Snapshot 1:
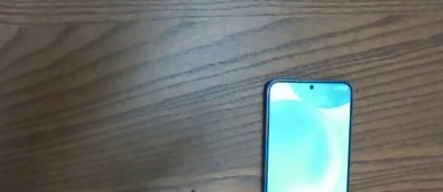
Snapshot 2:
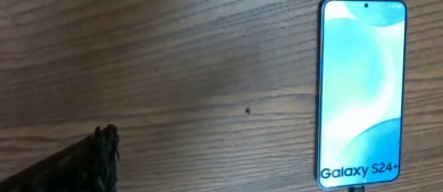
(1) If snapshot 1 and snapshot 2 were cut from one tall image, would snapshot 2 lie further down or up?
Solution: Down.
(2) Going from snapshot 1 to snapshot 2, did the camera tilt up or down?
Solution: Down.
